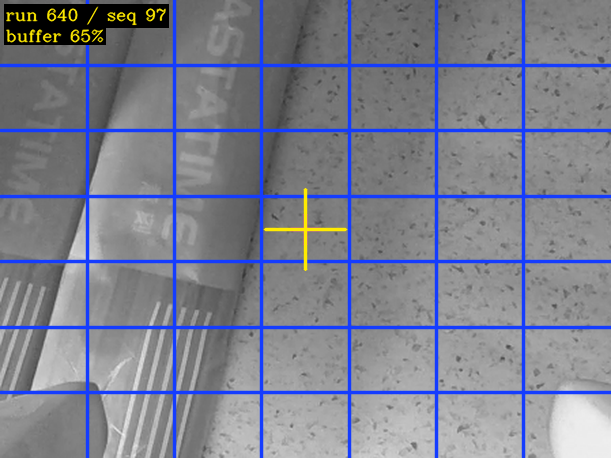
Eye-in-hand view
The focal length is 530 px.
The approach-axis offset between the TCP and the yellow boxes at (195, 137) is 153 millimeters.
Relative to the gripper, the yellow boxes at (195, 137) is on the left.
